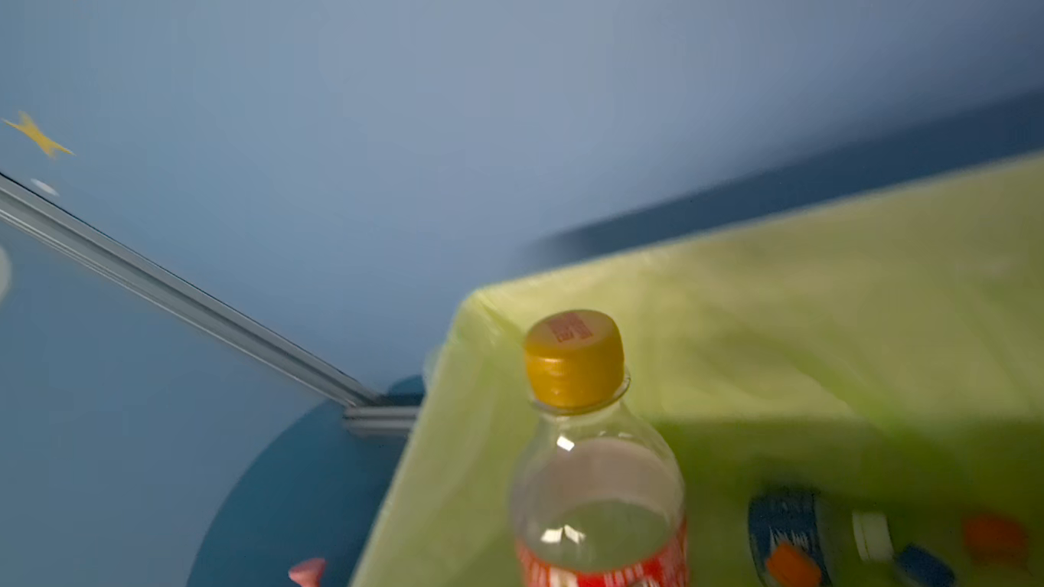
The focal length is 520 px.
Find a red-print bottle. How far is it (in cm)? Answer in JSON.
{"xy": [612, 573], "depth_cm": 19.2}
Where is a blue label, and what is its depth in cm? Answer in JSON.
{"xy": [781, 512], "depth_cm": 33.3}
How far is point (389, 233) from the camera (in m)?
0.408
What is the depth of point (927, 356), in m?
0.220
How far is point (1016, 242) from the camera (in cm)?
16.8
